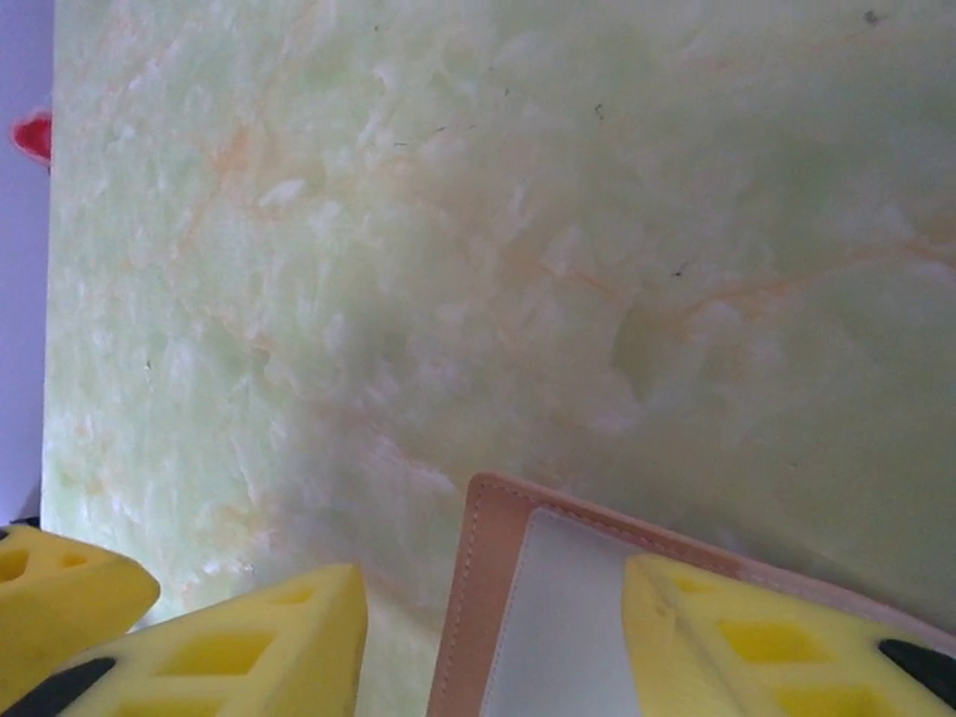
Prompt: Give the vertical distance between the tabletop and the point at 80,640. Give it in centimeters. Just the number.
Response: 7.8

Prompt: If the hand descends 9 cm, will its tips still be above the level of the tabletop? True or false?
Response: false

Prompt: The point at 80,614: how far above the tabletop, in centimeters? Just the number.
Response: 8.0

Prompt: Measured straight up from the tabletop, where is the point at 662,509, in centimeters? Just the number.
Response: 0.0

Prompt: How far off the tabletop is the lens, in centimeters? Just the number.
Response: 12.2

